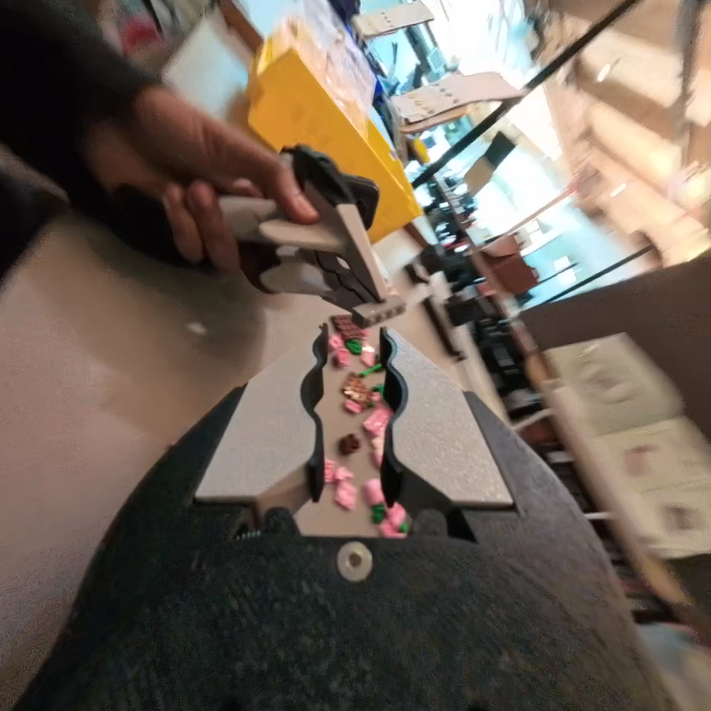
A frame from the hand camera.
Checking the grey brick at (x=379, y=313) against the yellow bin at (x=319, y=127), the one with less depth is the grey brick.
Of the spot at (x=554, y=49) and the spot at (x=702, y=149), the one nearer the lens is the spot at (x=702, y=149).
Subtracting the depth of the spot at (x=240, y=334) from that of the spot at (x=644, y=539) gives 11 cm.
The Euclidean distance from the grey brick at (x=379, y=313) to the yellow bin at (x=319, y=127) measures 37 cm.
The distance from the camera to the spot at (x=36, y=298) comes out to 14 cm.
